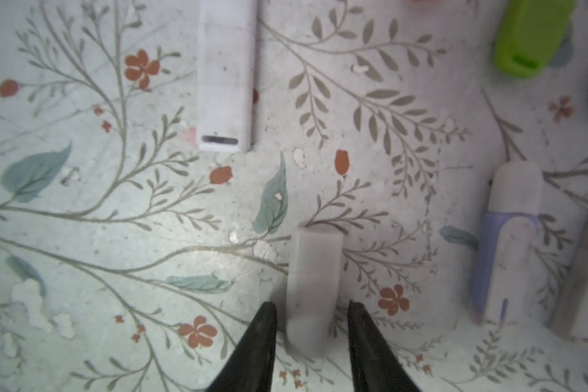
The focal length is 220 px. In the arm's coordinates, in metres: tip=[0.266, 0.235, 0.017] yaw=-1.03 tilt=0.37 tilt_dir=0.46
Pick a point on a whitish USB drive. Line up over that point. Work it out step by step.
Whitish USB drive: at (315, 267)
Where the gripper would land: (313, 316)
Gap right in the picture ≈ 0.000 m
Gap up in the picture ≈ 0.021 m
Picture right, in the arm's axes = (cos(yaw), sin(yaw)) = (cos(-1.03), sin(-1.03)) = (0.515, -0.857)
Picture up, in the arm's axes = (-sin(yaw), cos(yaw)) = (0.857, 0.515)
Move = gap right · picture right + gap up · picture up = 0.000 · (0.515, -0.857) + 0.021 · (0.857, 0.515) = (0.018, 0.011) m
Goal = tip + move = (0.266, 0.235) + (0.018, 0.011) = (0.284, 0.246) m
Distance to move = √(0.018² + 0.011²) = 0.021 m
Lined up before the move (within 0.02 m)? 0.021 ≥ 0.02, so no
